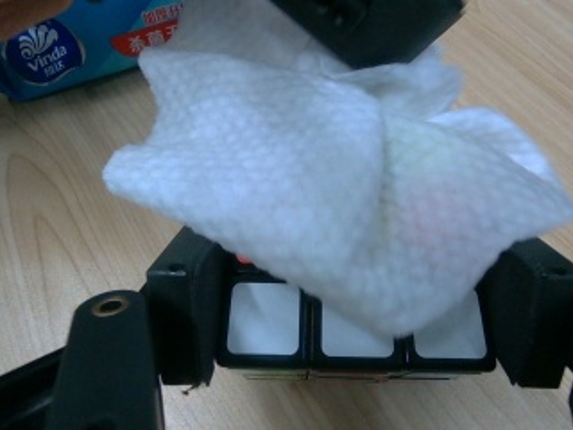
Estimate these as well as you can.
In this picture, how far from the camera is the tissue at pixel (x=332, y=180), in cm? Answer in a sentence. I'd say 7.3 centimeters.
Pick the nearer of point (x=491, y=361) and point (x=88, y=215). Answer in a sentence. Point (x=491, y=361) is in front.
Nearer to camera: point (x=67, y=83), or the puzzle cube at pixel (x=357, y=332)? Tell me briefly. The puzzle cube at pixel (x=357, y=332).
Find which of point (x=49, y=122) and point (x=282, y=341) lies farther from the camera. Answer in a sentence. Point (x=49, y=122) is farther.
Let me check the distance from point (x=570, y=258) to the puzzle cube at pixel (x=357, y=332). [cm] Tell me briefly. Estimated: 15.0 centimeters.
